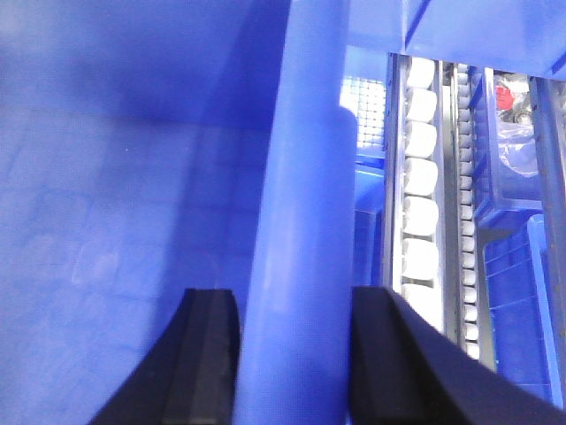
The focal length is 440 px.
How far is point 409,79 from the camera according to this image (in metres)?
0.404

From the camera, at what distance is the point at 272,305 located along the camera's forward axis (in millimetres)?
94

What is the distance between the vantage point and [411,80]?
40.5 cm

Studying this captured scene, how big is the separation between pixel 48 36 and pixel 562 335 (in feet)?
1.346

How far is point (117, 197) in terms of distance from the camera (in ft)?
0.947

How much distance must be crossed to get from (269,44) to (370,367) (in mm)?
182

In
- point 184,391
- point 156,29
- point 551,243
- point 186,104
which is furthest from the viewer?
point 551,243

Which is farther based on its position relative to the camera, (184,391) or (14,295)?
(14,295)

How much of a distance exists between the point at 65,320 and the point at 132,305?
0.127ft

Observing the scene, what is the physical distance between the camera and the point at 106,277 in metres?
0.268

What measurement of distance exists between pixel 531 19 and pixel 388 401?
1.224 ft

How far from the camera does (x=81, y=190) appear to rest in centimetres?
29.1

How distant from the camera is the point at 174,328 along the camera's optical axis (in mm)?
95

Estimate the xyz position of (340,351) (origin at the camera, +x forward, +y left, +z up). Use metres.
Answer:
(0.093, -0.012, -0.032)

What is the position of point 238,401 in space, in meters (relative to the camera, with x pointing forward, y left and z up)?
(0.085, 0.009, -0.039)

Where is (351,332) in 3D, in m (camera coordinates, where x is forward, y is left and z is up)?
(0.097, -0.015, -0.030)

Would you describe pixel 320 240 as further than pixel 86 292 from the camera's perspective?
No

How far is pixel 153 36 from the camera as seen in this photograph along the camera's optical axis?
0.765ft

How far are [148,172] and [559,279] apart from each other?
13.12 inches

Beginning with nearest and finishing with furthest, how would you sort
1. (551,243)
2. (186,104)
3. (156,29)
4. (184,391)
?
(184,391), (156,29), (186,104), (551,243)

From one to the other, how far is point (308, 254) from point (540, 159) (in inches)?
16.08

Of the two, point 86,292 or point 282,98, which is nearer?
point 282,98

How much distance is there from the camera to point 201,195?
0.290 m
